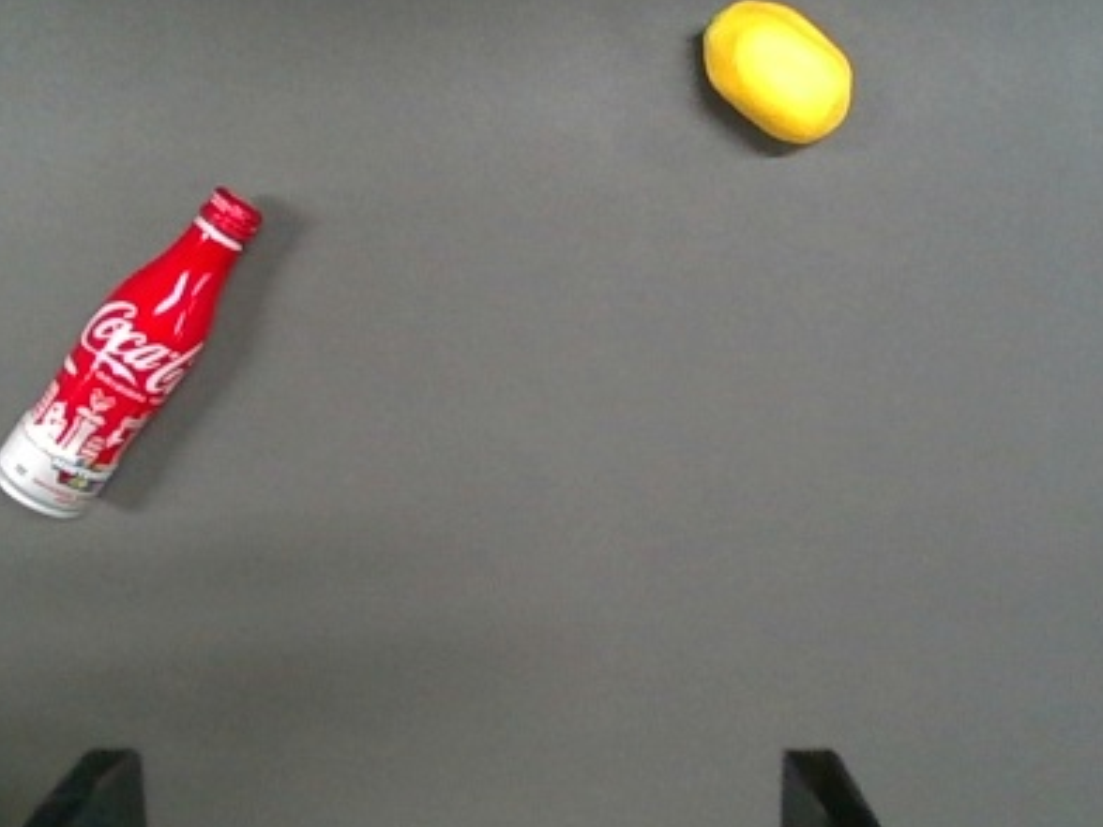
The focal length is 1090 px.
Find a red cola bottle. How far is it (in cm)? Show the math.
Location: (125, 358)
Edges: (26, 505), (242, 200)
Span in the image = sqrt((242 - 26)**2 + (505 - 200)**2) = 374 px
Real span ~ 19.7 cm
Distance = focal length * real span / span in the image = 1090 * 19.7 / 374 = 57.4 cm
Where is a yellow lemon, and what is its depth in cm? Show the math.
Location: (775, 71)
Edges: (718, 12), (834, 128)
Span in the image = sqrt((834 - 718)**2 + (128 - 12)**2) = 164 px
Real span ~ 8.2 cm
Distance = focal length * real span / span in the image = 1090 * 8.2 / 164 = 54.5 cm
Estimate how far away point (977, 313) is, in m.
0.601
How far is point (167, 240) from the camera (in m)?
0.578
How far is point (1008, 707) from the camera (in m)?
0.642
